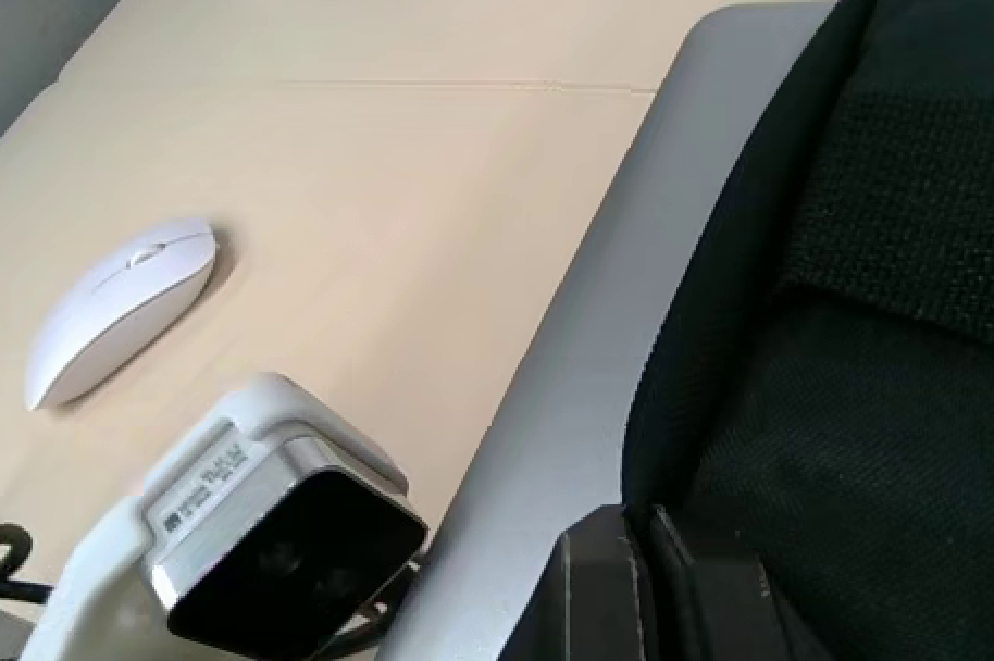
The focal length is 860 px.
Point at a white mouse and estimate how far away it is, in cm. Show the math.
Position in the image: (122, 303)
Edges: (26, 391), (208, 227)
Size in pixels = sqrt((208 - 26)^2 + (391 - 227)^2) = 245 px
True size ≈ 10.3 cm
Distance from the camera = focal length * true size / size in pixels = 860 * 10.3 / 245 = 36.2 cm
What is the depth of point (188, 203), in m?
0.398
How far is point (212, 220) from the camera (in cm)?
37.7
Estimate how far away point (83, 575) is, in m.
0.148
